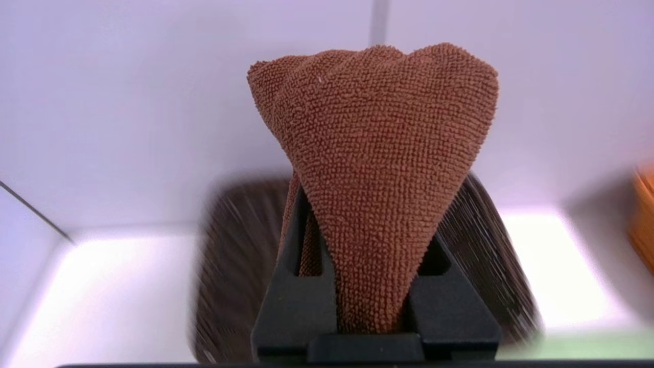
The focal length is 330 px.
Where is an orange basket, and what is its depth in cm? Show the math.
Pixel: (641, 230)
Endpoints: (641, 170), (641, 258)
Size in pixels = 258 - 170 = 88 px
Physical size ≈ 11.4 cm
Depth = focal length × physical size / size in pixels = 330 × 11.4 / 88 = 42.8 cm
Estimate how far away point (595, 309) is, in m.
0.378
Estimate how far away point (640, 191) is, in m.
0.387
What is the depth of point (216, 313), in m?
0.288
